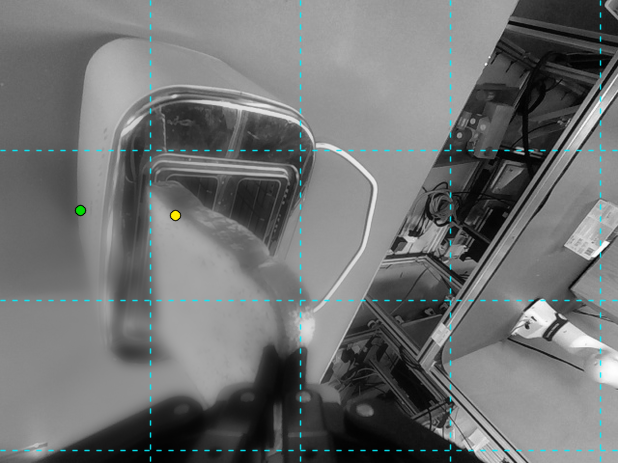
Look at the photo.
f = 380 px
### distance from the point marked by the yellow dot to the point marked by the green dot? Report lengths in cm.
23.6

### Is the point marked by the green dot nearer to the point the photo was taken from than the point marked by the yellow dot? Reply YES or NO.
NO

